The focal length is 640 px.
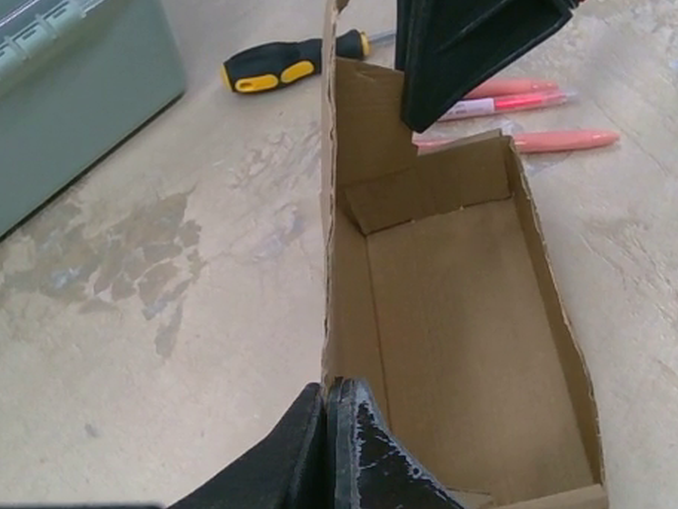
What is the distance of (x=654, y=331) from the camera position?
0.31m

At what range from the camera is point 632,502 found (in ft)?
0.89

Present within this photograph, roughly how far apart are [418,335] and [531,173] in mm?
127

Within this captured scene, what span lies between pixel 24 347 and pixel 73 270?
0.180 feet

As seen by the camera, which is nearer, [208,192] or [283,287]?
[283,287]

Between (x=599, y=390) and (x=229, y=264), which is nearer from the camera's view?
(x=599, y=390)

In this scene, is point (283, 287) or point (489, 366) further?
point (283, 287)

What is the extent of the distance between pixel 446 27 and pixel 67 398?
0.905 ft

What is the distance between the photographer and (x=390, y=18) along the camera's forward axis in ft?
1.57

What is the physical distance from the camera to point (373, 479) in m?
0.09

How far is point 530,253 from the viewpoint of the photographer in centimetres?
33.8

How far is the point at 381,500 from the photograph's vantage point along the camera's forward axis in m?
0.08

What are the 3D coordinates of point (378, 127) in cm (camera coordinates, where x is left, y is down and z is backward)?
(-1.9, -6.0, -30.6)

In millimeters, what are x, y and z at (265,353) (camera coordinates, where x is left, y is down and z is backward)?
(40, 54, -348)

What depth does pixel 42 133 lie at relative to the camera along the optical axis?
0.40 meters

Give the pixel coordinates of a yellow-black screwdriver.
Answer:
(283, 67)

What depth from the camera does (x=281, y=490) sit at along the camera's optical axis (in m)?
0.09

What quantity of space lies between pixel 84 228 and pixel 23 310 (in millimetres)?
63
